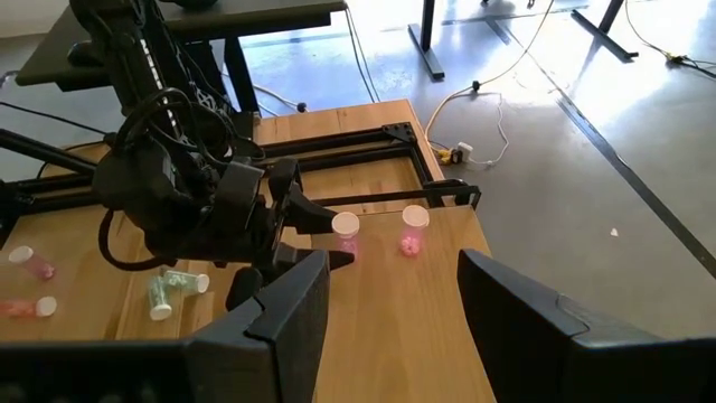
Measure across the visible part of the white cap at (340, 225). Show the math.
Actual span ≈ 2.8 cm
Opposite edges: (331, 225), (359, 225)
Apparent span = 359 - 331 = 28 px
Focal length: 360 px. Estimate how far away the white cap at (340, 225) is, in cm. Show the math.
Distance = focal length · actual span / apparent span = 360 · 2.8 / 28 = 36.0 cm
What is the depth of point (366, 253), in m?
0.400
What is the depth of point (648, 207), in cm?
169.6
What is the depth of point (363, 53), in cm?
267.1
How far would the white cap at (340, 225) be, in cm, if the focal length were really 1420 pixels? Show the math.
Distance = focal length · actual span / apparent span = 1420 · 2.8 / 28 = 142.0 cm
